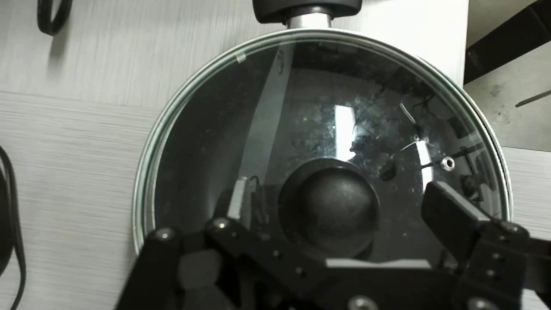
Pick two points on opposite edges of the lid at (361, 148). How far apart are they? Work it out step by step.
Physical size ≈ 23.4 cm
Opposite edges: (159, 120), (503, 168)
Size in the image = √((503 - 159)² + (168 - 120)²) = 347 px
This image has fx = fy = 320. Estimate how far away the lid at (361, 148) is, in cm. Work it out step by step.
Distance from the camera = focal length · physical size / size in the image = 320 · 23.4 / 347 = 21.6 cm
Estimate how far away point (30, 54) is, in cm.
34.8
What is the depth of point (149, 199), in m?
0.21
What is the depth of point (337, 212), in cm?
18.1
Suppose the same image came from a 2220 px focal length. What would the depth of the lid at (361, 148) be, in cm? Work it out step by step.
Distance from the camera = focal length · physical size / size in the image = 2220 · 23.4 / 347 = 149.7 cm
